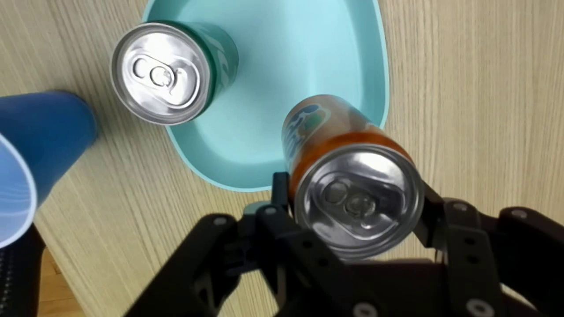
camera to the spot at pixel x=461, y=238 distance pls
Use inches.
3.9
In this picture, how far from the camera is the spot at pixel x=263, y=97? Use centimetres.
29.0
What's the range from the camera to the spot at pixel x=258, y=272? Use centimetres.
36.2
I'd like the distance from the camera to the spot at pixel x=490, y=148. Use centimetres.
32.1
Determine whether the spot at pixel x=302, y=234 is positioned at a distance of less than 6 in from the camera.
yes
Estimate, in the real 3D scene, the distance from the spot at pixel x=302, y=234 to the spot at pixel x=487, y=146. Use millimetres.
295
